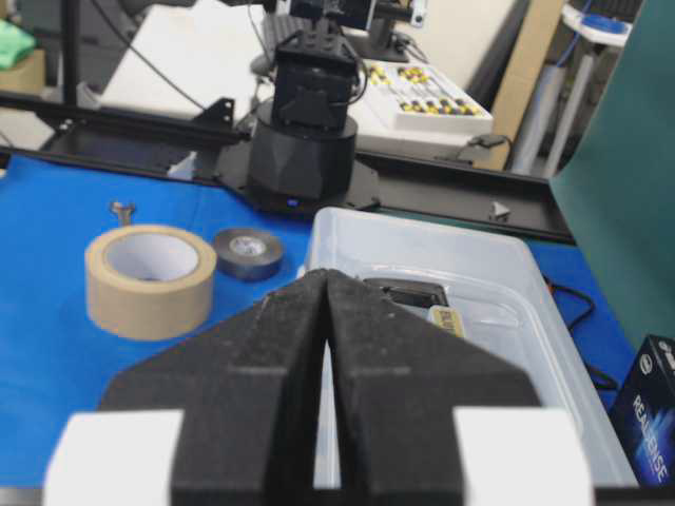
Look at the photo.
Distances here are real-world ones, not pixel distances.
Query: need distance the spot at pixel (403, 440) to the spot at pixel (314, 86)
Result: 63.3 cm
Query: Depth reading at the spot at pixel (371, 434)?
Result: 7.8 cm
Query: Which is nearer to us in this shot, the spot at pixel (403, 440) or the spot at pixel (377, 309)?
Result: the spot at pixel (403, 440)
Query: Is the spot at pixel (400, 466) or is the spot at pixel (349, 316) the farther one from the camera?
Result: the spot at pixel (349, 316)
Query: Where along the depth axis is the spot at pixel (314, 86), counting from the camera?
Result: 68.0 cm
